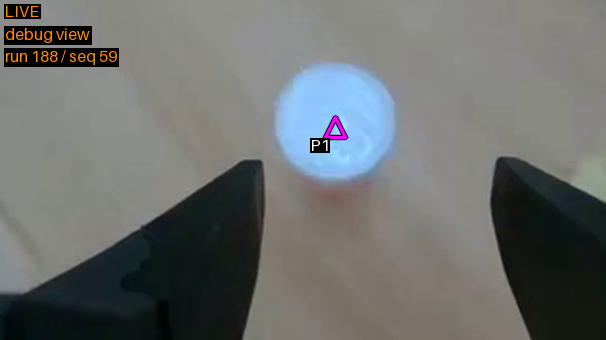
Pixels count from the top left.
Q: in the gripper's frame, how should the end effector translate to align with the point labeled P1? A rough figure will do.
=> 1 cm to the left, 1 cm up
